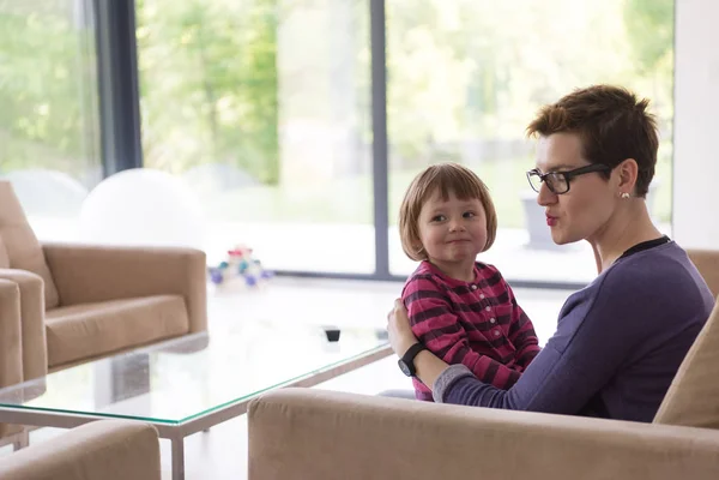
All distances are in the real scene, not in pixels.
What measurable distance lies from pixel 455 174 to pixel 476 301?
27 cm

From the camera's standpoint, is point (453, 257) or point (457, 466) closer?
point (457, 466)

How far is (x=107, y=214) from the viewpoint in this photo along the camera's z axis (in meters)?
6.52

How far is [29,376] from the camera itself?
3.86 metres

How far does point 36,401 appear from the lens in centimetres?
318

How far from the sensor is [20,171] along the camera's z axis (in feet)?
23.0

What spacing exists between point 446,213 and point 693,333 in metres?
0.74

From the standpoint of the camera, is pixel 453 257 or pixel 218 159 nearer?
pixel 453 257

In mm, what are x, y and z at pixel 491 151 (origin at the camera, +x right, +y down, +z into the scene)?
(747, -497, 6715)

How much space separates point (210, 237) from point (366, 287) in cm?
117

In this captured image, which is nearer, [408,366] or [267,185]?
[408,366]

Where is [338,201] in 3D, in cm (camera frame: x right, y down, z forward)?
(-13, -24, 719)

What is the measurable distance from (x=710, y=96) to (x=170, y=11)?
11.2ft

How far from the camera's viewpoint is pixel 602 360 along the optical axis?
181cm

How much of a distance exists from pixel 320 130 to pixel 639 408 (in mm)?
5435

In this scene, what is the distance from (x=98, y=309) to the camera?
434 cm

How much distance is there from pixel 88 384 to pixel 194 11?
14.4ft

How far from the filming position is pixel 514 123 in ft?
21.8

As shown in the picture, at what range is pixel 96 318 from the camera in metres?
4.18

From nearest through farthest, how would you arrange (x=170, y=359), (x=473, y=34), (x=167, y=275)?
(x=170, y=359) < (x=167, y=275) < (x=473, y=34)

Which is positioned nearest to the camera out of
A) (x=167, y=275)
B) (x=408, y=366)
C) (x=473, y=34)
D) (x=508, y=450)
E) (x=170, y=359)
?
(x=508, y=450)

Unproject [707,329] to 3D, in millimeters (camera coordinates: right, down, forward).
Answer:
(494, 127, 1687)

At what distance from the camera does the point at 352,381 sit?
4.75 metres
